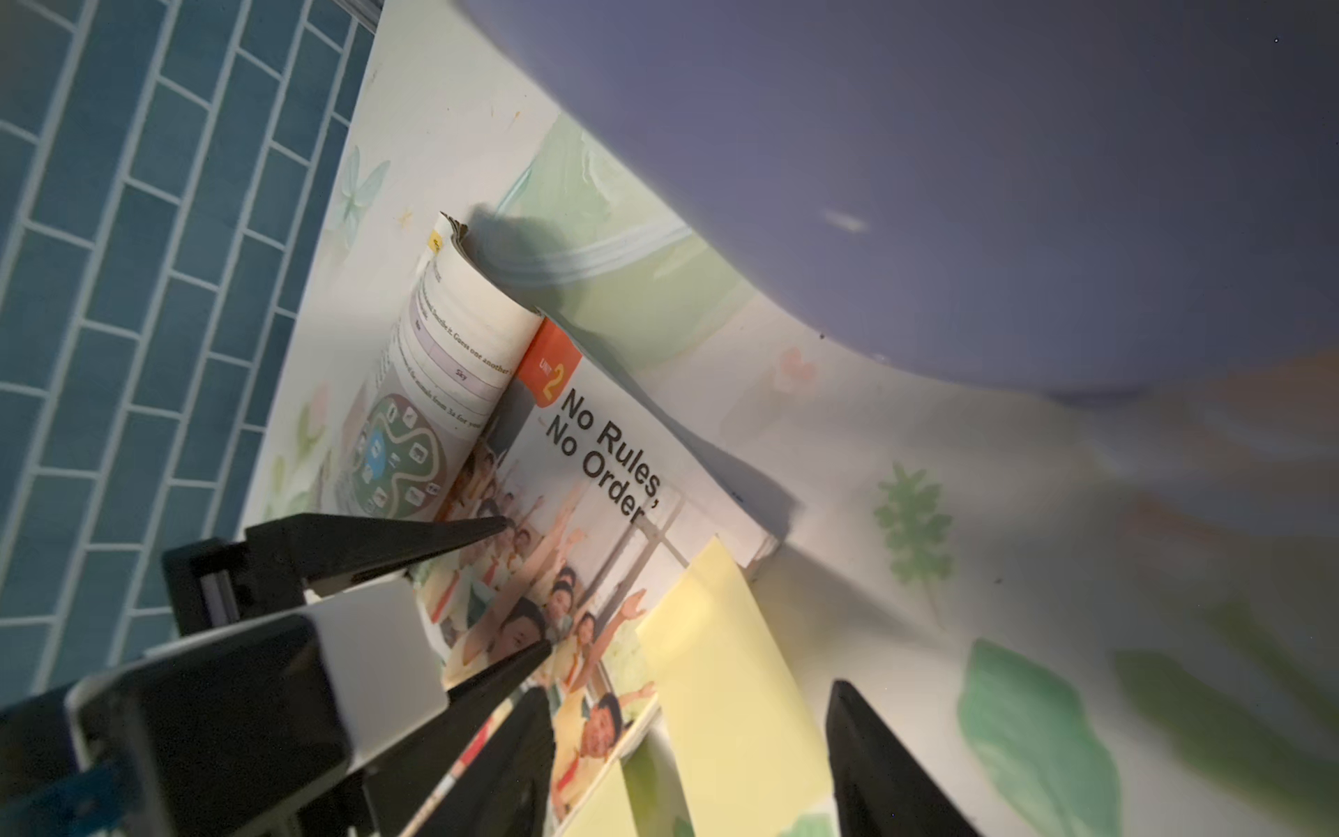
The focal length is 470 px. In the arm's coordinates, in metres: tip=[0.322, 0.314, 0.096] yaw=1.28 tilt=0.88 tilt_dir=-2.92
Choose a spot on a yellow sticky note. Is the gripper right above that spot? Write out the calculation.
Yellow sticky note: pixel (750, 754)
Spot straight below the gripper: (794, 650)
Offset right in the image ≈ -0.013 m
Offset up in the image ≈ -0.029 m
Image right, in the arm's axes = (cos(yaw), sin(yaw)) = (cos(1.28), sin(1.28)) = (0.287, 0.958)
Image up, in the arm's axes = (-sin(yaw), cos(yaw)) = (-0.958, 0.287)
Move = offset right × image right + offset up × image up = -0.013 × (0.287, 0.958) + (-0.029) × (-0.958, 0.287) = (0.024, -0.021) m
Target = tip + move = (0.322, 0.314) + (0.024, -0.021) = (0.346, 0.293) m
Distance to move = √(0.024² + (-0.021)²) = 0.032 m
Lined up (within 0.02 m)? 0.032 ≥ 0.02, so no
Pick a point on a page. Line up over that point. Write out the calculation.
Page: pixel (420, 411)
Spot straight below the gripper: (794, 650)
Offset right in the image ≈ -0.179 m
Offset up in the image ≈ 0.098 m
Image right, in the arm's axes = (cos(yaw), sin(yaw)) = (cos(1.28), sin(1.28)) = (0.287, 0.958)
Image up, in the arm's axes = (-sin(yaw), cos(yaw)) = (-0.958, 0.287)
Move = offset right × image right + offset up × image up = -0.179 × (0.287, 0.958) + 0.098 × (-0.958, 0.287) = (-0.145, -0.143) m
Target = tip + move = (0.322, 0.314) + (-0.145, -0.143) = (0.177, 0.171) m
Distance to move = √((-0.145)² + (-0.143)²) = 0.204 m
Lined up already (within 0.02 m)? 0.204 ≥ 0.02, so no
